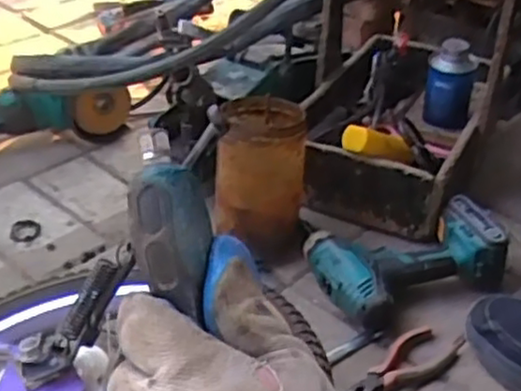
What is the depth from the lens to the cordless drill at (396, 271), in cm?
80.7
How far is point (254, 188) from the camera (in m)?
0.768
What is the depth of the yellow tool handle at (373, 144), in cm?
83.5
